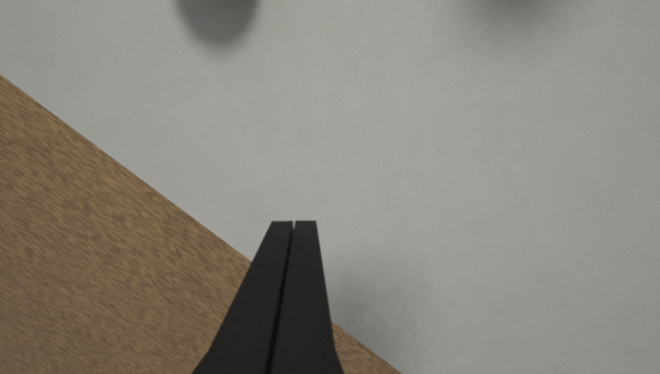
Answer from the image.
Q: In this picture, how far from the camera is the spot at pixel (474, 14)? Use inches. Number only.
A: 7.9
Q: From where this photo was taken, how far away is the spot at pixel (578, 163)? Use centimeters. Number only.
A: 22.6
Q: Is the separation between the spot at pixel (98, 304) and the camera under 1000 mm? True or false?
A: false
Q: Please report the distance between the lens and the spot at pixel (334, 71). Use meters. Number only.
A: 0.229
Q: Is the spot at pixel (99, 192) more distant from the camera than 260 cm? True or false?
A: false
